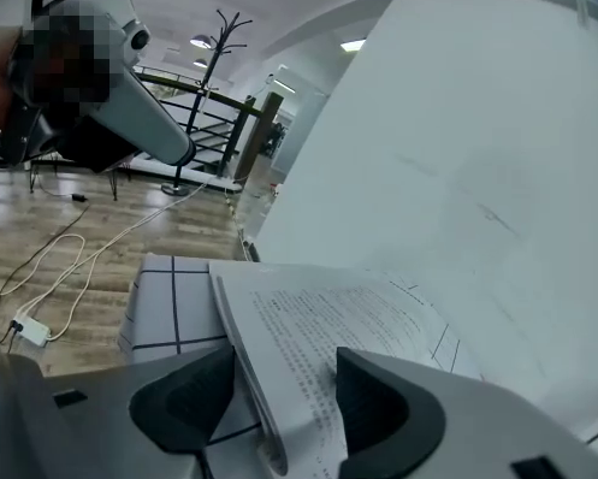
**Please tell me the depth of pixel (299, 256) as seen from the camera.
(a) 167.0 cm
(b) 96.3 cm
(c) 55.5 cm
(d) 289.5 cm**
b

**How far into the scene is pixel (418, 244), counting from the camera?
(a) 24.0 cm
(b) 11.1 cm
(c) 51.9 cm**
c

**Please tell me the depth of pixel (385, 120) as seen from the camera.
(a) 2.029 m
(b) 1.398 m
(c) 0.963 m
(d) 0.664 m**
d

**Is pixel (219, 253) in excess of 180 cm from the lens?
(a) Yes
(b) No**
b

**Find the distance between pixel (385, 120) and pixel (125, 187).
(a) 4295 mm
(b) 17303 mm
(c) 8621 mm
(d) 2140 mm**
d

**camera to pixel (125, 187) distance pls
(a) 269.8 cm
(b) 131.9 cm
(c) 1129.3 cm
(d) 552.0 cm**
b

